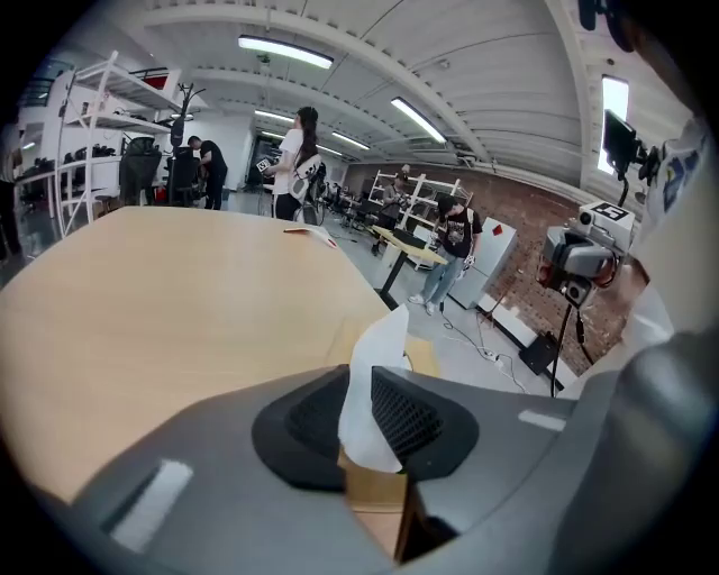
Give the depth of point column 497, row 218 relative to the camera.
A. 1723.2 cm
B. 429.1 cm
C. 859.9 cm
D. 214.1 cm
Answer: D. 214.1 cm
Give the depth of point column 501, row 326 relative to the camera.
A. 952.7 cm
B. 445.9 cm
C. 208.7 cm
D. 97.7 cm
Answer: C. 208.7 cm
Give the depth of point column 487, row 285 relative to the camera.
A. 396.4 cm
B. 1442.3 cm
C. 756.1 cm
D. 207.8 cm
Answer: D. 207.8 cm
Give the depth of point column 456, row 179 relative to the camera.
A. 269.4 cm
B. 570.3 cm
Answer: A. 269.4 cm
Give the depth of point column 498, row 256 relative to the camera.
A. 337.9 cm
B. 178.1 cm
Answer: B. 178.1 cm
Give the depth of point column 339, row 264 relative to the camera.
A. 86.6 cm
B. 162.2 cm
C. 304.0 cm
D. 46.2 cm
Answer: D. 46.2 cm
